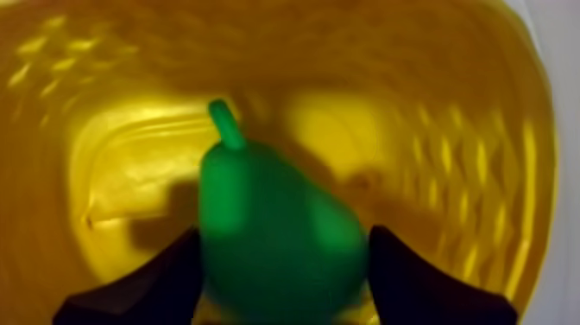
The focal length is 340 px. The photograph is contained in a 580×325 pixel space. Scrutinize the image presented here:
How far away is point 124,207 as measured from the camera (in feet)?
0.521

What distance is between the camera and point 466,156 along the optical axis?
12.6 cm

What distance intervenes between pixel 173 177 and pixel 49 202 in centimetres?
7.0

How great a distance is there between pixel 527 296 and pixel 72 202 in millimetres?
219

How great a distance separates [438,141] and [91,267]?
7.66 inches

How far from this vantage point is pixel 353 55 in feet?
0.399

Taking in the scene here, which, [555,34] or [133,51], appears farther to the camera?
[555,34]

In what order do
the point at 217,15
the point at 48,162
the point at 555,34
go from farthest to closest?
1. the point at 555,34
2. the point at 48,162
3. the point at 217,15

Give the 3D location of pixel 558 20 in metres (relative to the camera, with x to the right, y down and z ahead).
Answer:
(0.187, -0.104, 0.172)

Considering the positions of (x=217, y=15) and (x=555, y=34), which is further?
(x=555, y=34)

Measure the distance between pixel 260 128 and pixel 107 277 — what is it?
0.406 feet

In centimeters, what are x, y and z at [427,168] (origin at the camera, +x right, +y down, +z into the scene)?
(6.2, 0.2, 15.4)

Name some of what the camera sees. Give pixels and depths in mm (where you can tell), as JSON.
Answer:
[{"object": "green pear", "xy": [276, 251]}, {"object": "yellow basket", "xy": [130, 105], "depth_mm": 146}]

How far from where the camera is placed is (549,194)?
95 mm

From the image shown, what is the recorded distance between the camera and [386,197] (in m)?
0.181

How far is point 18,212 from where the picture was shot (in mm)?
112

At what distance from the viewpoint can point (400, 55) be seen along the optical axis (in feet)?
0.368

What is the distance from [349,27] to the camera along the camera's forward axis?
0.100 meters
